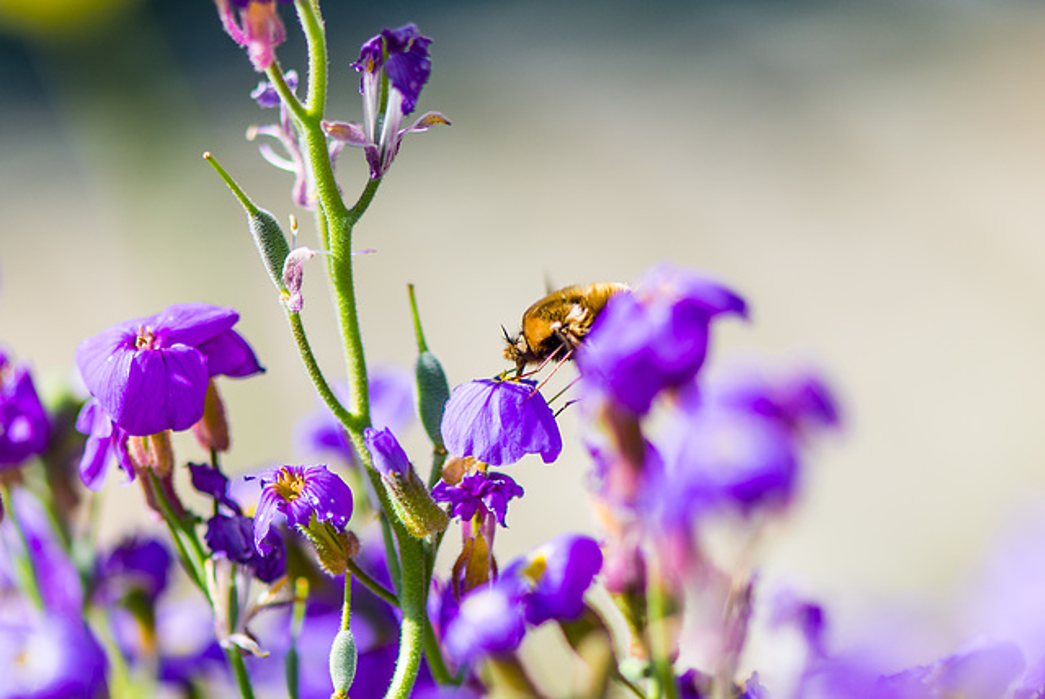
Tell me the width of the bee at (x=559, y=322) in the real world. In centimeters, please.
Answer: 0.5 cm
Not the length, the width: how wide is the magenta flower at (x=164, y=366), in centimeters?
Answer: 1.3 cm
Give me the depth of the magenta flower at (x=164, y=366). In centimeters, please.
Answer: 13.7 cm
